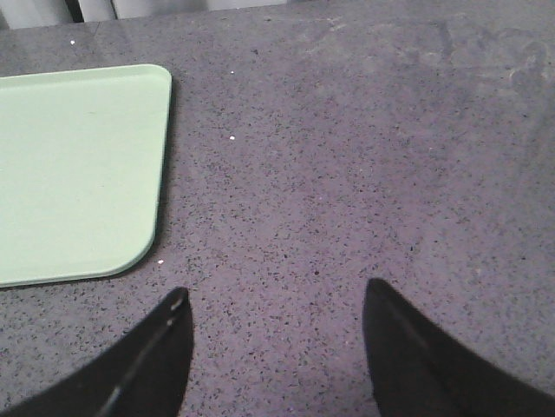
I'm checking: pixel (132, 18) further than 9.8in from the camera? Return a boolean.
true
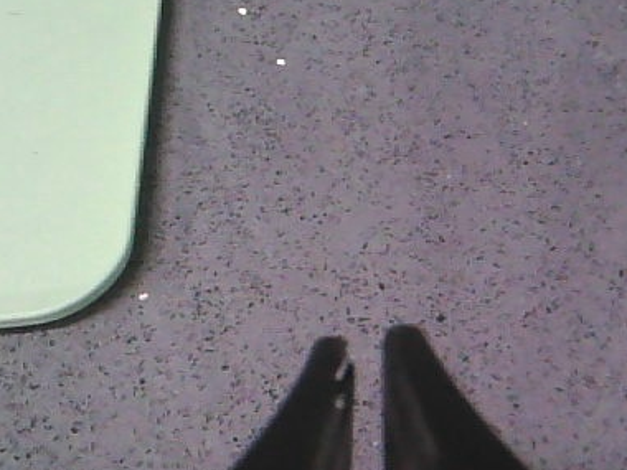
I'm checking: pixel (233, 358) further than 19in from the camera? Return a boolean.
false
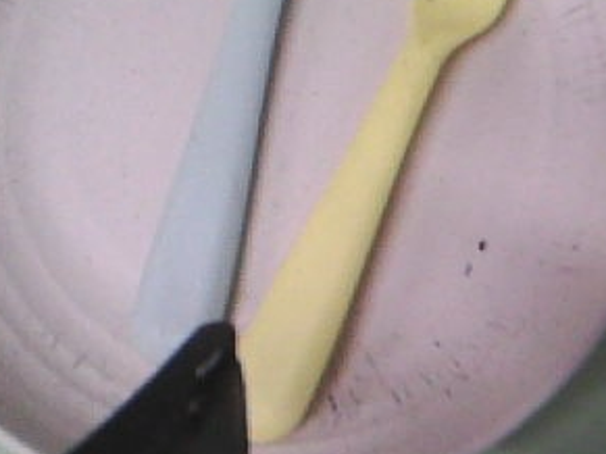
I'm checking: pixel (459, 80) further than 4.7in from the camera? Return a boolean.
true
